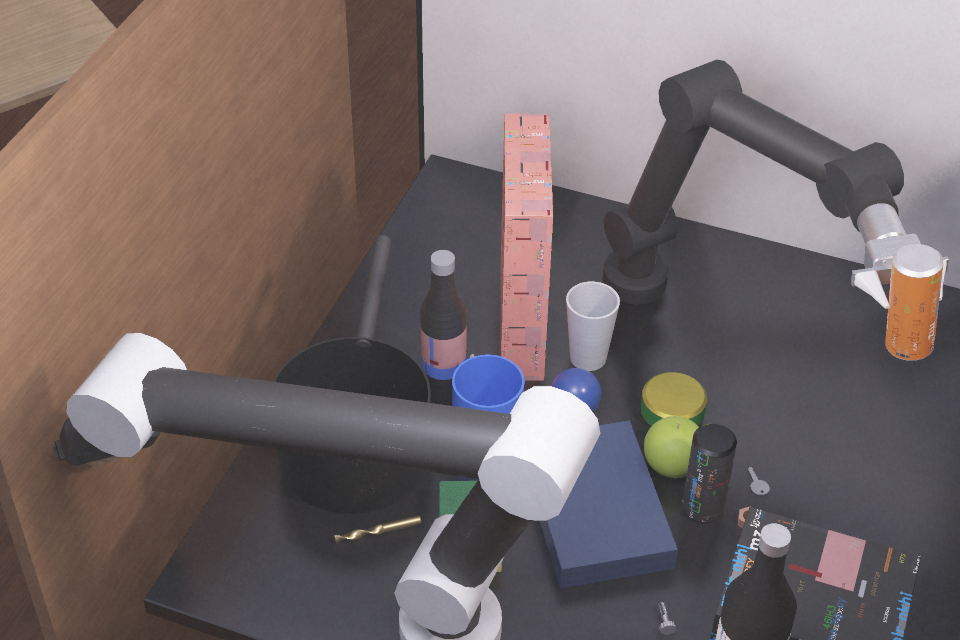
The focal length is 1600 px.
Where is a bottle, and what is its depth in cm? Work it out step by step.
Position in the image: (442, 326)
Endpoints: (420, 325), (466, 325)
Size in the image = 466 - 420 = 46 px
Actual size ~ 5.9 cm
Distance = focal length * actual size / size in the image = 1600 * 5.9 / 46 = 205.2 cm
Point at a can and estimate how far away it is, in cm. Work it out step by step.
Position in the image: (673, 398)
Endpoints: (642, 398), (706, 398)
Size in the image = 706 - 642 = 64 px
Actual size ~ 8.4 cm
Distance = focal length * actual size / size in the image = 1600 * 8.4 / 64 = 210.0 cm
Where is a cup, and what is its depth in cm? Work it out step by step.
Position in the image: (591, 323)
Endpoints: (593, 282), (593, 370)
Size in the image = 370 - 282 = 88 px
Actual size ~ 12.1 cm
Distance = focal length * actual size / size in the image = 1600 * 12.1 / 88 = 220.0 cm
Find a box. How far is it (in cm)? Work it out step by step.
Position in the image: (526, 242)
Endpoints: (501, 246), (550, 247)
Size in the image = sqrt((550 - 501)**2 + (247 - 246)**2) = 49 px
Actual size ~ 6.1 cm
Distance = focal length * actual size / size in the image = 1600 * 6.1 / 49 = 199.2 cm
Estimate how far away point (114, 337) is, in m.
1.97
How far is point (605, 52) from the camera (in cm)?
225.1
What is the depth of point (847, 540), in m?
1.91
